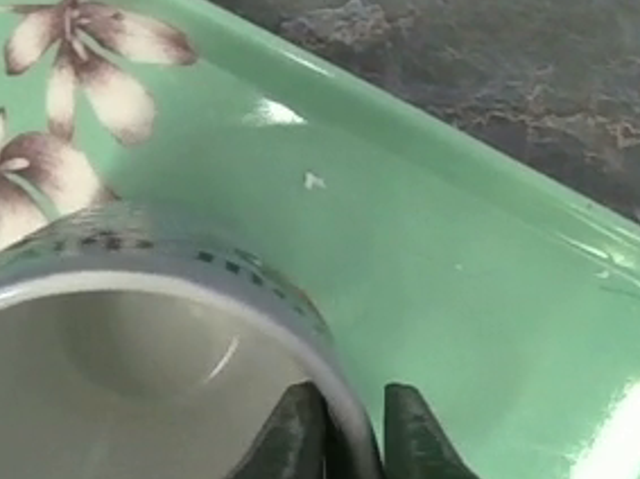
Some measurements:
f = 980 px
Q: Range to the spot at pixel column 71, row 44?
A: 20.1 cm.
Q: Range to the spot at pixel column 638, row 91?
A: 19.6 cm.
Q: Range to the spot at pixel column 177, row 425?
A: 17.9 cm.
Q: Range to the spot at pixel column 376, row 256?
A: 20.4 cm.
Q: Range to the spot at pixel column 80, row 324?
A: 17.5 cm.
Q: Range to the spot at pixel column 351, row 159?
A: 20.0 cm.
